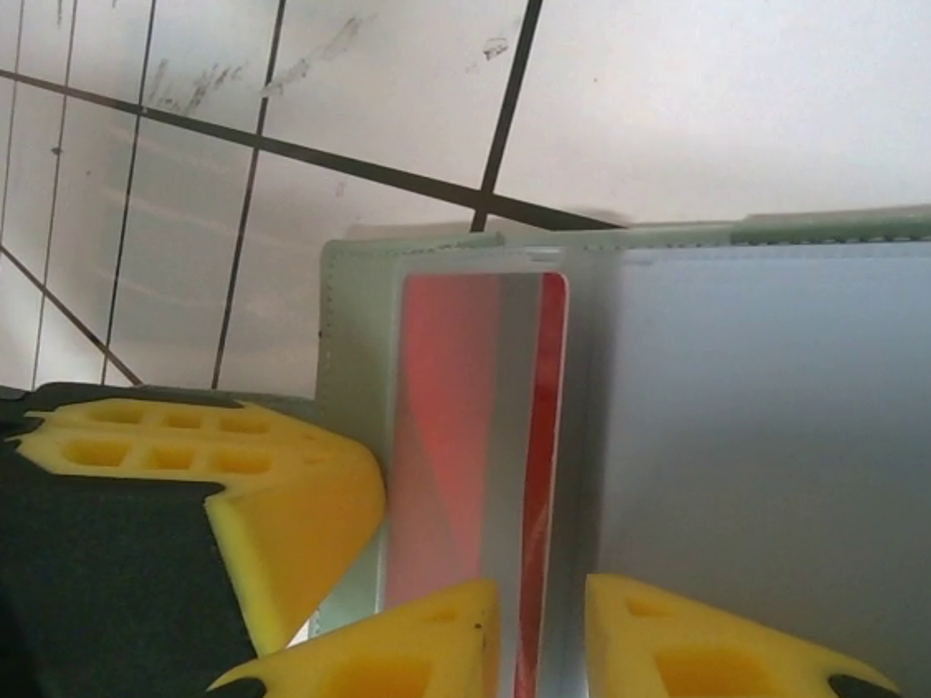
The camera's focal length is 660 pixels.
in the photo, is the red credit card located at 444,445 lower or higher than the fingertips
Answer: Higher.
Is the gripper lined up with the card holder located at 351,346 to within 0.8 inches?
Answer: Nope.
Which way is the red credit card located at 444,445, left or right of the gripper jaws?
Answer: Left.
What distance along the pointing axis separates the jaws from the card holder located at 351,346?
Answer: 2.8 inches.
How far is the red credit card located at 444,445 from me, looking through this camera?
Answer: 4.8 inches.
